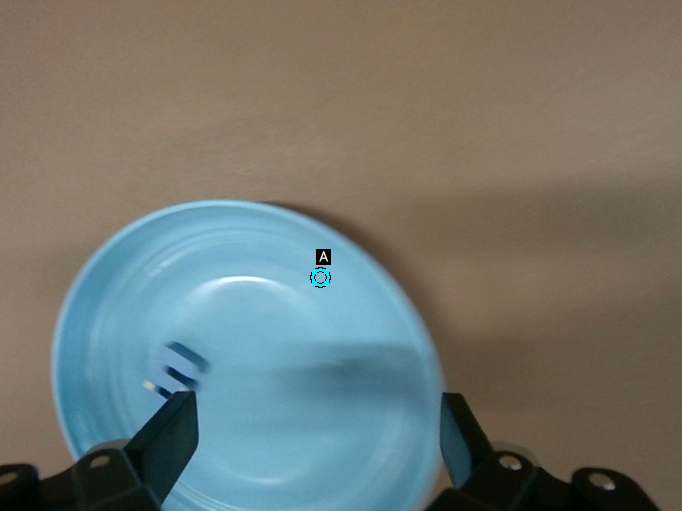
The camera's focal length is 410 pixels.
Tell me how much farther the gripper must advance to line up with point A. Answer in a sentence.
Projected onto the approach axis, the distance from the fingertips to point A comes to 0.043 meters.
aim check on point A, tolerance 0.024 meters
No
